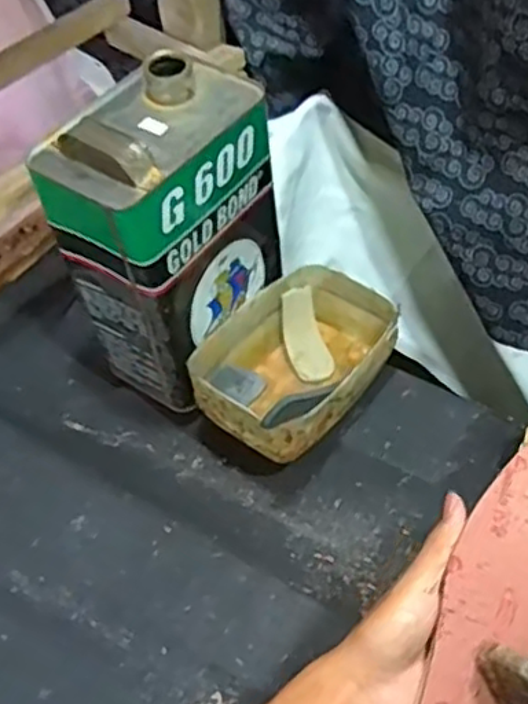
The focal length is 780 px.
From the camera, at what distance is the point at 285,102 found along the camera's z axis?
840mm

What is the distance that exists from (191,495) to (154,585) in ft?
0.342

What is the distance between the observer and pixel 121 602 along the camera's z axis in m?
0.592

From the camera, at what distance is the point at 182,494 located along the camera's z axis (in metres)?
0.687

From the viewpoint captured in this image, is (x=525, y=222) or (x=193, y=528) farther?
(x=525, y=222)

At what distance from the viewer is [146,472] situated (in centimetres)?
71.9

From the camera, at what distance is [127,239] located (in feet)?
1.859

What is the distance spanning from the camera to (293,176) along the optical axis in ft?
2.766

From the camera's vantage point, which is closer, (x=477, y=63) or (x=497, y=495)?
(x=497, y=495)

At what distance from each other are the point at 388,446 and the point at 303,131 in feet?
1.203

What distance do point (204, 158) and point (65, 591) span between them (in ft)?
1.130

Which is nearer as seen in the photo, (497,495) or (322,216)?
(497,495)

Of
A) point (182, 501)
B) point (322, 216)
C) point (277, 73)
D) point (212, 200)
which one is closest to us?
point (212, 200)

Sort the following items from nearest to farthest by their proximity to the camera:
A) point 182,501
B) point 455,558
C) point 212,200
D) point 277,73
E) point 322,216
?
point 455,558 → point 212,200 → point 182,501 → point 277,73 → point 322,216

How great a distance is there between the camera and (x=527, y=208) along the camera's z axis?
720 millimetres

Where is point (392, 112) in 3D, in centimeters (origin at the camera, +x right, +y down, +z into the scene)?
(11.9, -21.9, 73.3)

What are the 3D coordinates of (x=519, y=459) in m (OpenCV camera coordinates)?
(0.144, 0.061, 0.425)

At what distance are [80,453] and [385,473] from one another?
0.288 meters

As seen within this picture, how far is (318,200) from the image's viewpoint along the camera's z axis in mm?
907

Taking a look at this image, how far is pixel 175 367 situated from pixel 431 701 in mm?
359

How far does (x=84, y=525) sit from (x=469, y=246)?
446 millimetres

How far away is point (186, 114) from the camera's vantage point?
0.607 meters

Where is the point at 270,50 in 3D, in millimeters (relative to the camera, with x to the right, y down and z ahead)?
(8, -292, 797)
